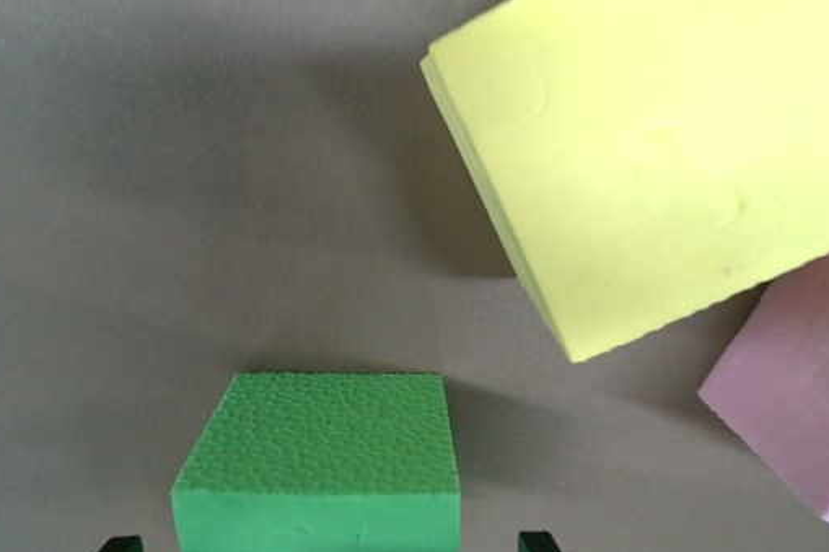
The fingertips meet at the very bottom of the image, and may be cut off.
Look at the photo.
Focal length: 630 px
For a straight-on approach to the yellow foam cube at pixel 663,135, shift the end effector 0.057 m right and 0.095 m up.
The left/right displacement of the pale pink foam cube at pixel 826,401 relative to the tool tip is 0.108 m right.
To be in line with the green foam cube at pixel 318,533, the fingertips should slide 0.001 m left.
